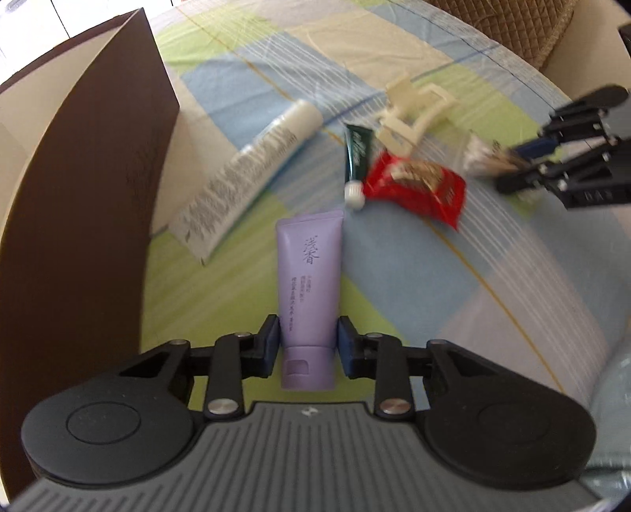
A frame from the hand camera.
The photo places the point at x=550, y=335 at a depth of 16.0 centimetres.
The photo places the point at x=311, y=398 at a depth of 15.2 centimetres.
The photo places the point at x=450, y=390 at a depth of 6.3 centimetres.
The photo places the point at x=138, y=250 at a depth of 17.9 centimetres.
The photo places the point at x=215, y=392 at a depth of 6.6 centimetres.
